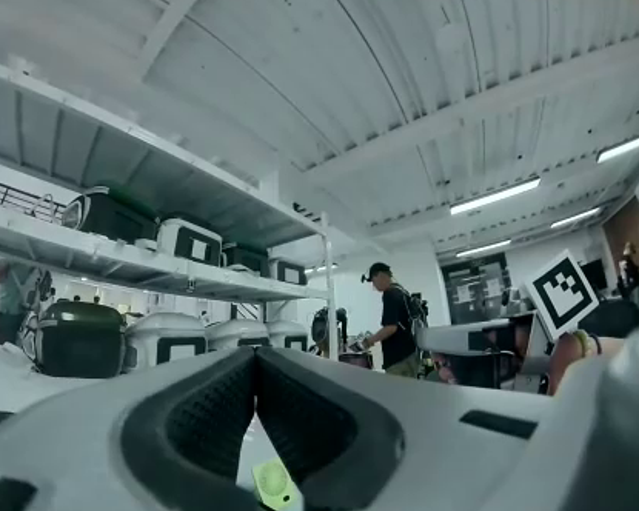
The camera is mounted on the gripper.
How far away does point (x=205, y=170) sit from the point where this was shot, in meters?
0.798 m.
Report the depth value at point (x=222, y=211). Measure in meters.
1.175 m.
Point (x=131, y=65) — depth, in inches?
35.7 in.
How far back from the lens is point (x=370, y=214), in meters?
3.871 m.
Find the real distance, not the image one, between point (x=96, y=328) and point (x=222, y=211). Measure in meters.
0.851 m.
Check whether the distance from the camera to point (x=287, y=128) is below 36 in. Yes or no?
No.
